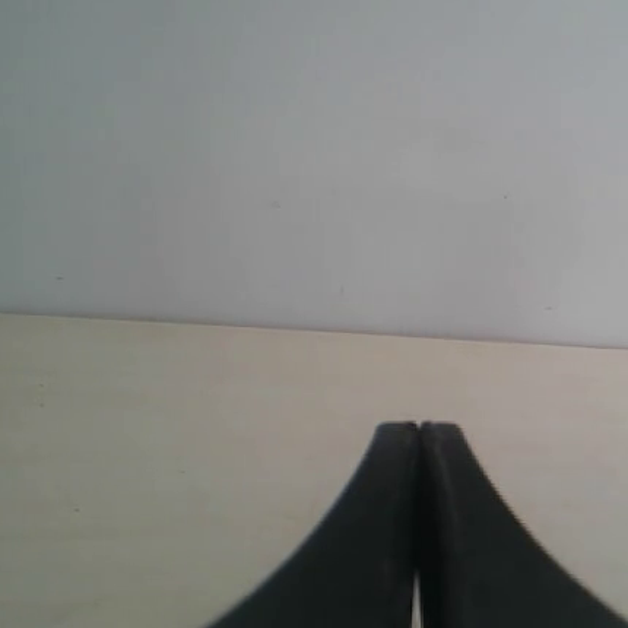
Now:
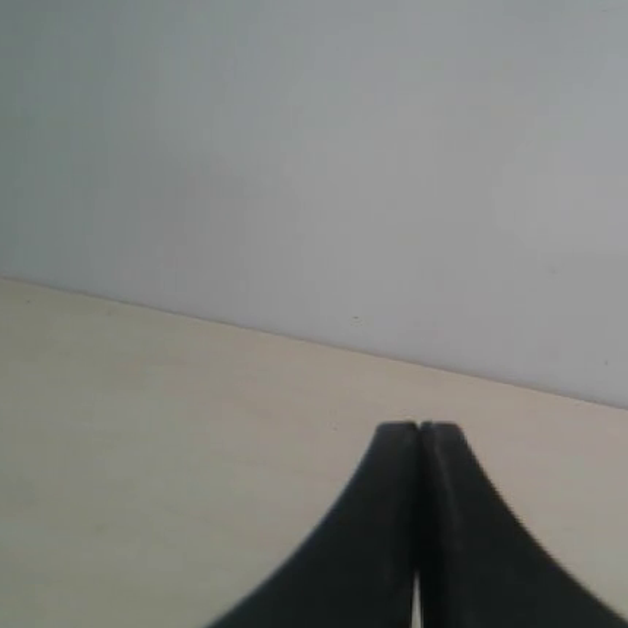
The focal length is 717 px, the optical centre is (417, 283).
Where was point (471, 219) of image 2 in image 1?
[180, 158]
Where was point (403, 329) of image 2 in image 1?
[123, 285]
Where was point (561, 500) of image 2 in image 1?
[304, 431]
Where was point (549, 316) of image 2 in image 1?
[281, 252]
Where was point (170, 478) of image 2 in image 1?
out of view
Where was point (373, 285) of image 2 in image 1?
[77, 241]
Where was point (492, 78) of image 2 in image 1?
[179, 0]
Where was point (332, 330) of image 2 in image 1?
[36, 297]
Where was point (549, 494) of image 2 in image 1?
[292, 428]
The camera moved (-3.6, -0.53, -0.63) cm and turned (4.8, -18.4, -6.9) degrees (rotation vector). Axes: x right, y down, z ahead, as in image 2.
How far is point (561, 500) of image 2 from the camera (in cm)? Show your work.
In image 1: (304, 431)
Lens distortion: small
Without the rotation = (304, 431) rotated by (-4.8, 18.4, 6.9) degrees = (515, 494)
Parallax in x = 515 - 561 = -46 px
Pixels from centre = 515 - 417 = 98 px
Depth = (focal length * move right - pixels from centre * move ahead) / parallax = (717 * (-3.6) - 98 * (-0.63)) / (-46) = (-2581.2 - (-61.74)) / (-46) = -2519.46 / (-46) = 54.8 cm
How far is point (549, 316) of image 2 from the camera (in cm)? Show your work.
In image 1: (281, 252)
Lens distortion: small
Without the rotation = (281, 252) rotated by (-4.8, 18.4, 6.9) degrees = (514, 310)
Parallax in x = 514 - 549 = -35 px
Pixels from centre = 514 - 417 = 97 px
Depth = (focal length * move right - pixels from centre * move ahead) / parallax = (717 * (-3.6) - 97 * (-0.63)) / (-35) = (-2581.2 - (-61.11)) / (-35) = -2520.09 / (-35) = 72.0 cm
